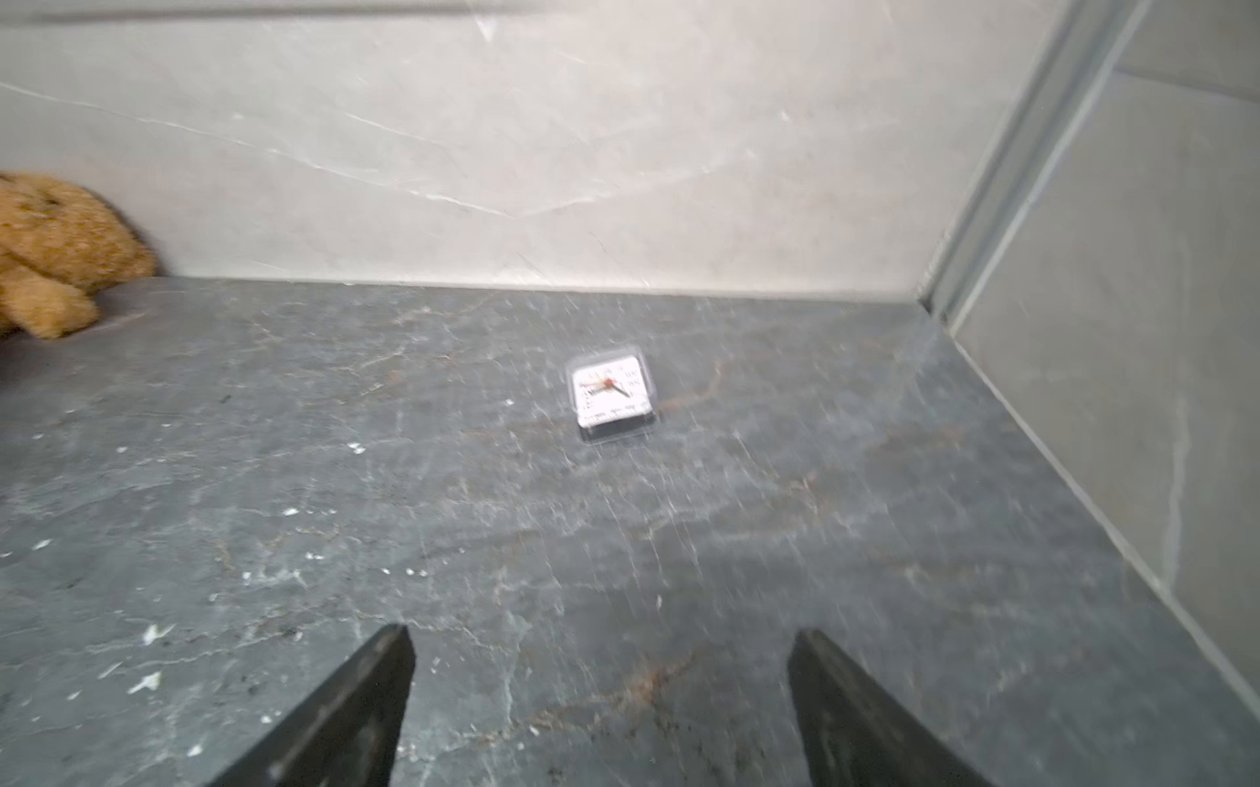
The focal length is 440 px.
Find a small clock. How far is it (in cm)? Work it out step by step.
Pixel: (610, 383)
Edges: (572, 403), (651, 385)
Size in the image = √((651 - 572)² + (403 - 385)²) = 81 px
Physical size ≈ 5.8 cm
Distance from the camera = focal length × physical size / size in the image = 440 × 5.8 / 81 = 31.5 cm
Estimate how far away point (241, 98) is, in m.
0.402
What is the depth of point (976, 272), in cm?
43.2
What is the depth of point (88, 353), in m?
0.384
